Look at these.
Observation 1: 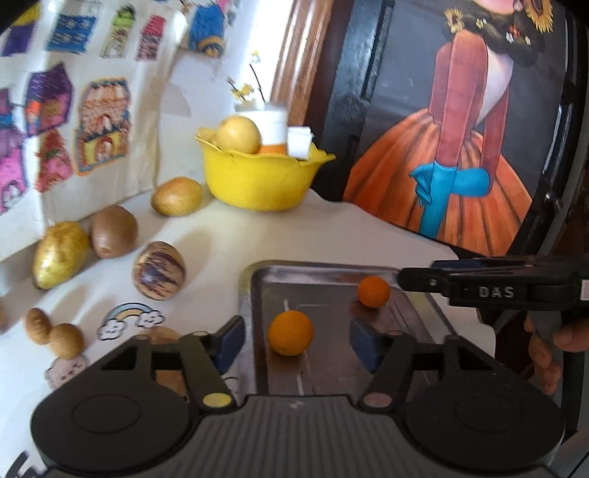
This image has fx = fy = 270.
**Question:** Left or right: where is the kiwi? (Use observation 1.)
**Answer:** Left.

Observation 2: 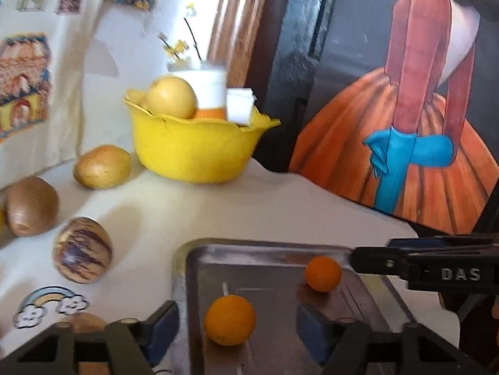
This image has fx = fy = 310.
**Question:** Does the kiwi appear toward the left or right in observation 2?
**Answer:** Left.

